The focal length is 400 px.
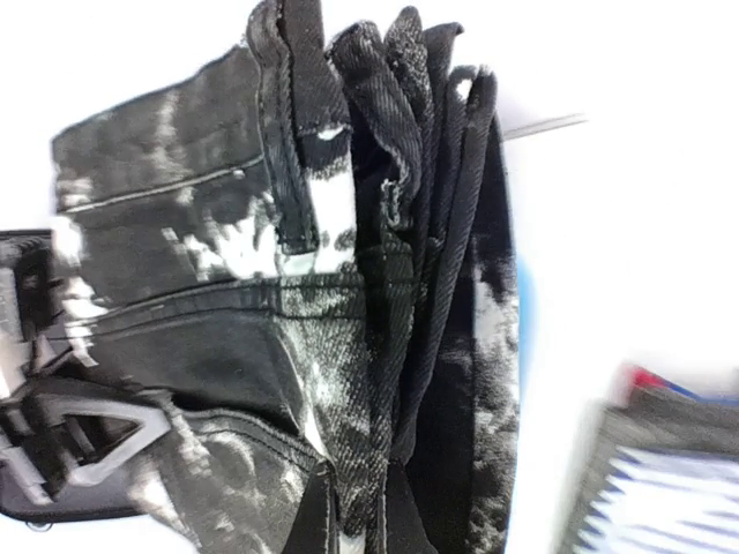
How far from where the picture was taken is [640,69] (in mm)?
292

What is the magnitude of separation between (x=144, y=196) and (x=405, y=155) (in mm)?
146

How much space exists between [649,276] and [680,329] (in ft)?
0.180

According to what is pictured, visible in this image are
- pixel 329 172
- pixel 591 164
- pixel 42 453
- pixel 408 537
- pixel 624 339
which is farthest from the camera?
pixel 591 164

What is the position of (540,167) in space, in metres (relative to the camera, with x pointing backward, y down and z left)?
(-0.388, -0.119, -0.194)

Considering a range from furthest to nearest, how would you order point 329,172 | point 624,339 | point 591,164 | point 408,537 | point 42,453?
1. point 591,164
2. point 624,339
3. point 42,453
4. point 329,172
5. point 408,537

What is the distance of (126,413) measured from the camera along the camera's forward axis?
172mm

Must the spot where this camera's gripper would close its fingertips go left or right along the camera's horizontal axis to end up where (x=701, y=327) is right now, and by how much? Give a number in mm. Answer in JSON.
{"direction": "right", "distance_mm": 277}

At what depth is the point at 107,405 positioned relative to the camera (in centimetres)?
16.8

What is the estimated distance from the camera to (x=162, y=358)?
0.597 ft

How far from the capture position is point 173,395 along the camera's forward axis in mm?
181

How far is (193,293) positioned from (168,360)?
40 mm

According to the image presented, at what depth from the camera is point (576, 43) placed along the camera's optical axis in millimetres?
296

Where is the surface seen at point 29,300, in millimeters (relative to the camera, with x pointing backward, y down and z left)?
(-161, 12, 178)

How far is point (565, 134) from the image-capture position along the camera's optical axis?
374 millimetres

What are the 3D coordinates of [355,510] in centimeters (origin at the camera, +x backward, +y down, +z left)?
(-8.4, 5.6, 0.1)

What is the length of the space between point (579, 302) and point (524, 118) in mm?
231

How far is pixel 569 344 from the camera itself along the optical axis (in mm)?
321

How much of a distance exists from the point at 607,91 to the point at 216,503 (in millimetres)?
490

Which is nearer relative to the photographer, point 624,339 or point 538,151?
point 624,339

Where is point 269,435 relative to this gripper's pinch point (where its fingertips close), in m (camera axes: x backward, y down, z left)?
(-0.066, 0.016, 0.039)

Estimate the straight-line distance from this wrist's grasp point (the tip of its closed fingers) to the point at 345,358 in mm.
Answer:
33

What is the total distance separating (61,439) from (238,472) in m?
0.111

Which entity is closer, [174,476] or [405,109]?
[405,109]

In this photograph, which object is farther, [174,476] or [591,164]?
[591,164]

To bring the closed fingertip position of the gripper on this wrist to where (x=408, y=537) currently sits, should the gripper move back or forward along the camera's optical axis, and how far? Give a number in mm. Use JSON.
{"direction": "back", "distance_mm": 32}

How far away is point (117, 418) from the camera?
0.594 feet
